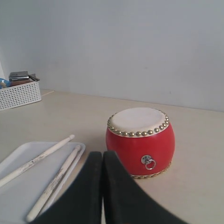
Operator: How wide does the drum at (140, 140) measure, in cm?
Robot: 13.2 cm
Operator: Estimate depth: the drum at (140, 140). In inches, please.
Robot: 16.2 in
